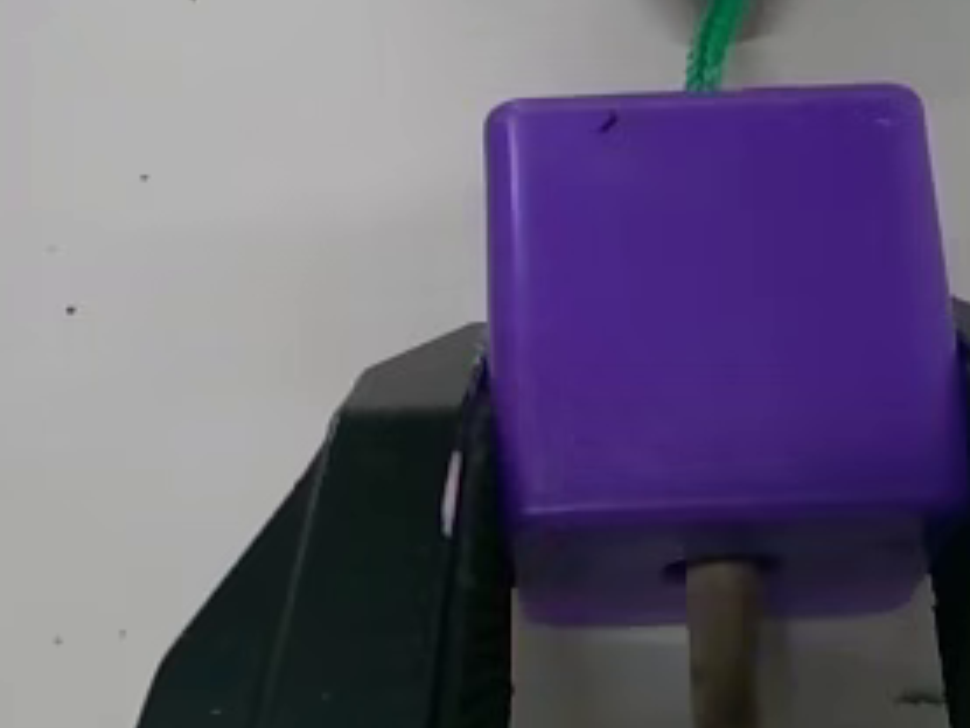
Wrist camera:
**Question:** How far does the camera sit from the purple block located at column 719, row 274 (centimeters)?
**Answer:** 8.2 centimeters

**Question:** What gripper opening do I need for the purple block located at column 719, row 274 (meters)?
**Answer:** 0.027 meters

